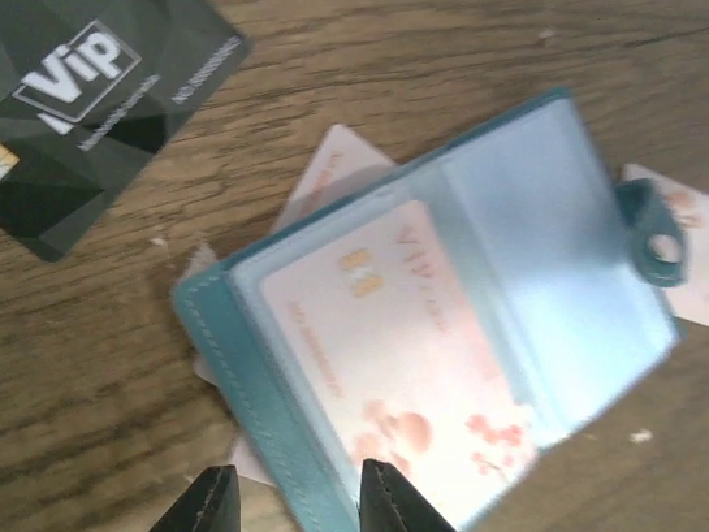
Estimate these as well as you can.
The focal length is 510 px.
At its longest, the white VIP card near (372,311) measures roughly 8.8 centimeters.
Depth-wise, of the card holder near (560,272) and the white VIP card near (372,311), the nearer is the white VIP card.
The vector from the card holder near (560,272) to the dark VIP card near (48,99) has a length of 15.7 centimeters.
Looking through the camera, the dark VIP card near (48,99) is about 12.8 centimeters away.
